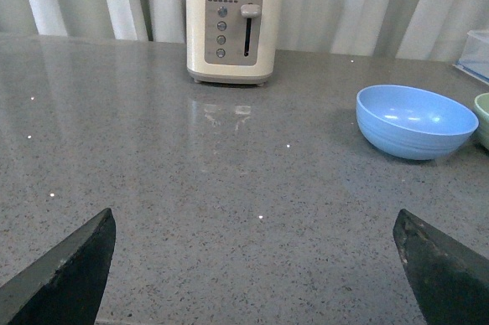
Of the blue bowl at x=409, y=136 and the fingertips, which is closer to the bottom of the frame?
The fingertips.
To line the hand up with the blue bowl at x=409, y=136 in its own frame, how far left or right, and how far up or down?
0.196 metres right; 0.097 metres down.
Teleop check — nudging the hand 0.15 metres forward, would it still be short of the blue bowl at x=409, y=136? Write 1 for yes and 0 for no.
1
